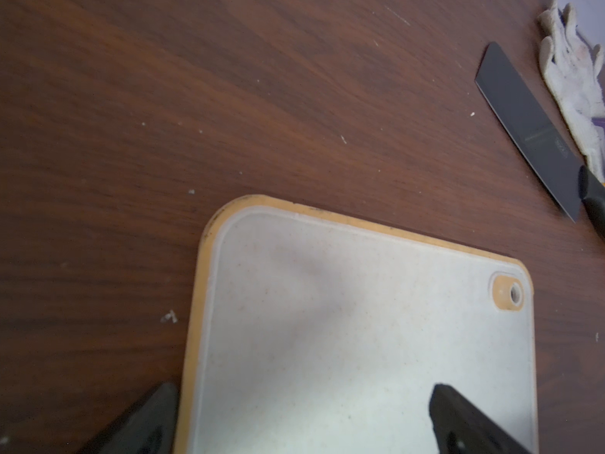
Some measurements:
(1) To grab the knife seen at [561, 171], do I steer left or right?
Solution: right
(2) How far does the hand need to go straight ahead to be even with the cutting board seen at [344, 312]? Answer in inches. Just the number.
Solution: 1.5
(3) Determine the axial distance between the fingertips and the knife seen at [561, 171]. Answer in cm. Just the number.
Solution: 22.0
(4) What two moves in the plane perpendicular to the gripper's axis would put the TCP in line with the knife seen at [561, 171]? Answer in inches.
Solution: 11.1 to the right, 1.0 up
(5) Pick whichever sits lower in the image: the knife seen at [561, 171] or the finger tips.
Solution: the finger tips
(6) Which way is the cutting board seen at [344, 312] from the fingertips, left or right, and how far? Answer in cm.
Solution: 2.1 to the right
